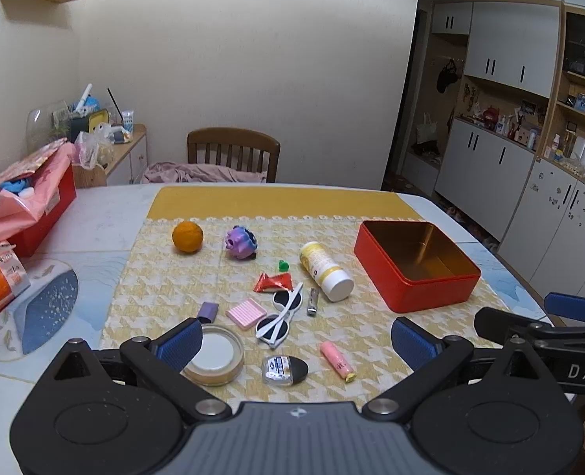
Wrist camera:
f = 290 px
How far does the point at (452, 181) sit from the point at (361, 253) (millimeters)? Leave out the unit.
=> 2534
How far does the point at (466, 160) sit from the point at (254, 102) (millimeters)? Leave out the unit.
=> 2065
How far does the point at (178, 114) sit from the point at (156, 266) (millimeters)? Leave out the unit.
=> 1032
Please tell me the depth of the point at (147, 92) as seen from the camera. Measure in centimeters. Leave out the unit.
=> 111.5
